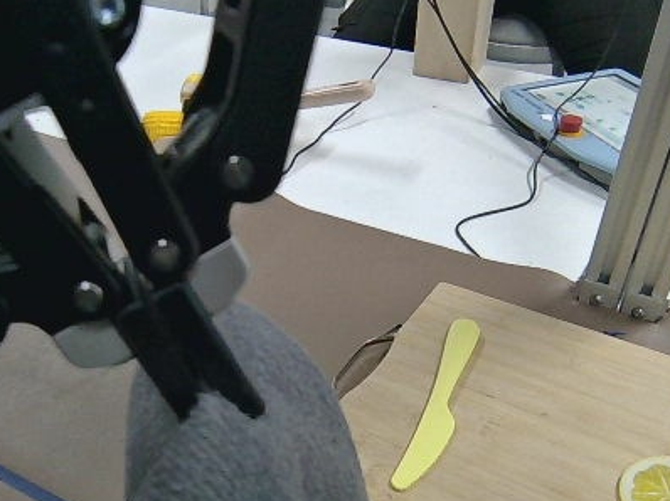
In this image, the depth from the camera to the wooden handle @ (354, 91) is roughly 109.6cm.
